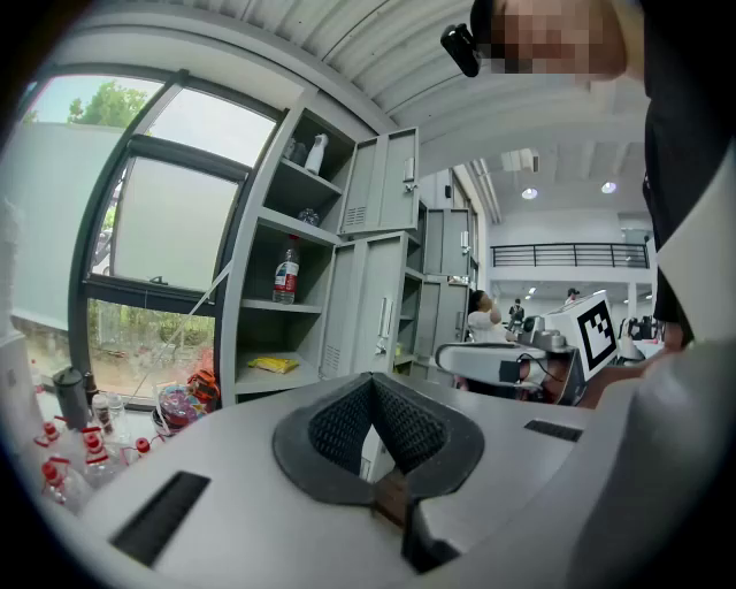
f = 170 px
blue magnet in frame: NO
